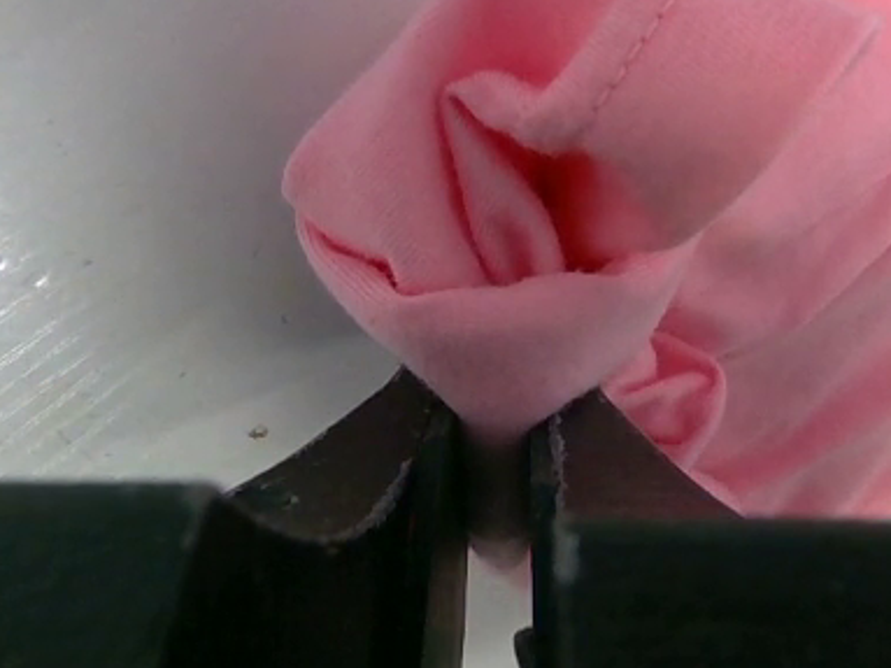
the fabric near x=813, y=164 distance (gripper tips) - 6.2 cm
